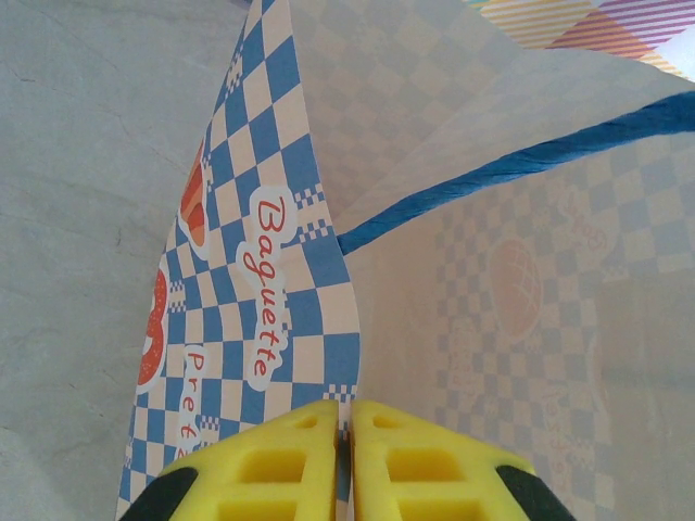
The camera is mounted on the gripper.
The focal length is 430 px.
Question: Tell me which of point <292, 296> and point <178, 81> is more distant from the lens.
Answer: Point <178, 81>

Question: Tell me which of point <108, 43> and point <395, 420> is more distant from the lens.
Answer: Point <108, 43>

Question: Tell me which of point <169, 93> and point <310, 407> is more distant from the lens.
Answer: Point <169, 93>

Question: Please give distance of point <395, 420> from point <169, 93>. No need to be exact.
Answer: Approx. 37 cm

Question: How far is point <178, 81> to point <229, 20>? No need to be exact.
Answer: Approx. 9 cm

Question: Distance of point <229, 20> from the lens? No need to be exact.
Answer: Approx. 41 cm

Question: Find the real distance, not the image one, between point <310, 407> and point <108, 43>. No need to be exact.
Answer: Approx. 39 cm

